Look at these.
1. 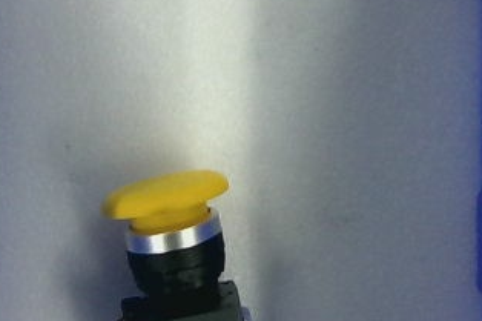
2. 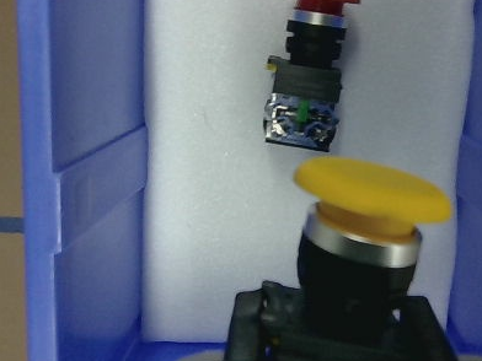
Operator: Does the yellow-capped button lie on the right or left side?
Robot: right
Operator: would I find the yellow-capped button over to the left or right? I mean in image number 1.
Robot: left
